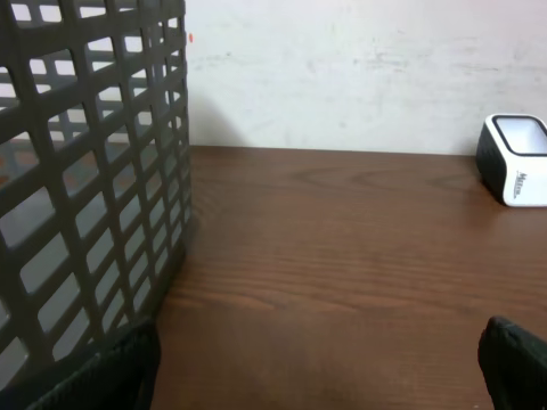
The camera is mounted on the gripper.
Find the left/right offset of the small white box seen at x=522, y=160 relative to the tips of the gripper.
A: left: 0.251m B: right: 0.251m
B
What is the depth gap between the gripper fingertips and the small white box, along the approach direction only?
A: 0.695m B: 1.340m C: 0.360m
C
